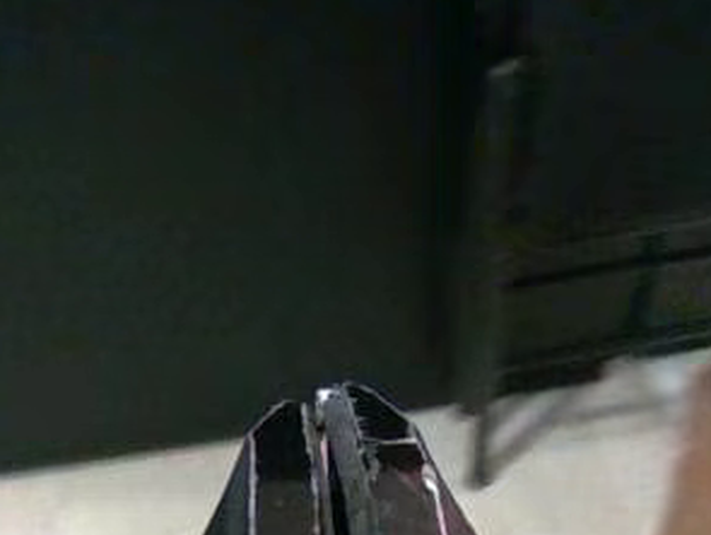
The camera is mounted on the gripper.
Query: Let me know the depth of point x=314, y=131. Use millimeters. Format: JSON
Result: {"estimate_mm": 855}
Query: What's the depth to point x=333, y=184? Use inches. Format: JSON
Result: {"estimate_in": 34.9}
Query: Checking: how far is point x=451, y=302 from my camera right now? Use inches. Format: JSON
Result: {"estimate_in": 38.8}
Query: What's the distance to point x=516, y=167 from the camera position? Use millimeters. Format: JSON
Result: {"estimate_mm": 793}
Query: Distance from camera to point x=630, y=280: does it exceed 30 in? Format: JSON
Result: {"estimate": true}
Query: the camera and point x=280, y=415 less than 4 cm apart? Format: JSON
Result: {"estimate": false}
